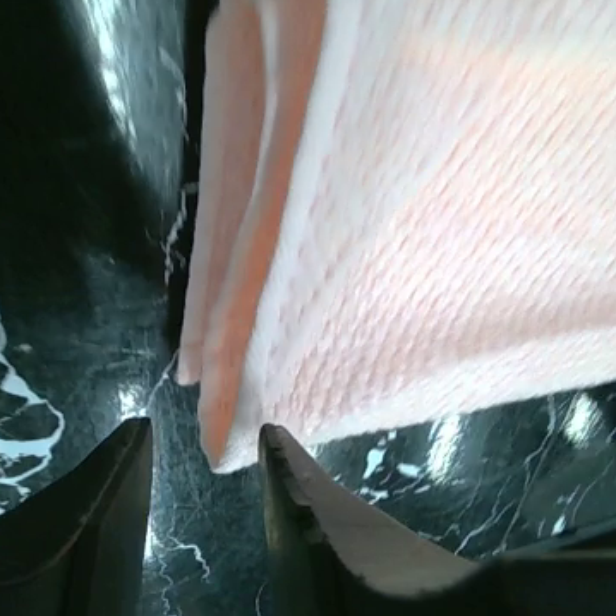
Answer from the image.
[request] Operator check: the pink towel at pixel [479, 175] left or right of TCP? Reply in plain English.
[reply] With respect to the fingers, the pink towel is located on the right.
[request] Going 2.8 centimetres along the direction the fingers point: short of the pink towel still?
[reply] yes
